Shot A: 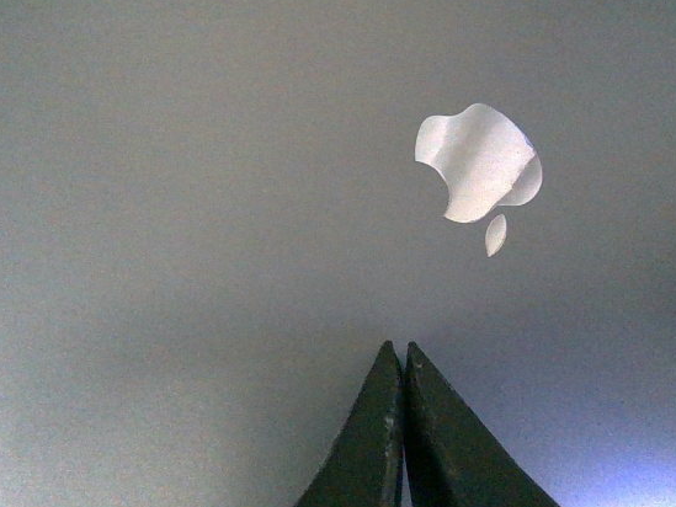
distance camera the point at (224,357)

9.9cm.

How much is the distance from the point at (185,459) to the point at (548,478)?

7.3cm.

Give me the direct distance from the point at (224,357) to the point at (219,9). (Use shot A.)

8.1cm.

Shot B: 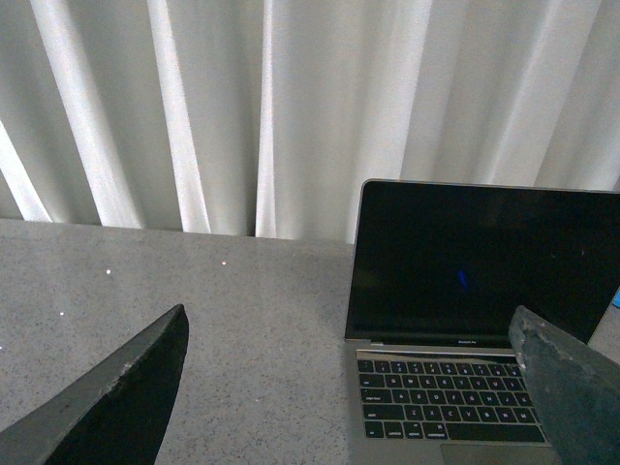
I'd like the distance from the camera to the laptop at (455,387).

41.4cm.

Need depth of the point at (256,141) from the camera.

60.9cm.

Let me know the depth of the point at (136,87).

56.2cm.

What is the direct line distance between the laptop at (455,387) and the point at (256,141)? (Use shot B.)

44.1cm.

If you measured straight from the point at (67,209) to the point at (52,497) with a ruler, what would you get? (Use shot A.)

5.6cm.

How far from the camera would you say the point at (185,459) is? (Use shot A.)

9.4cm.

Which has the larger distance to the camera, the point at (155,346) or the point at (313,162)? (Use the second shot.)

The point at (313,162).

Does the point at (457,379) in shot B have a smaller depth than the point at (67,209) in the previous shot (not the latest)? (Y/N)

N.

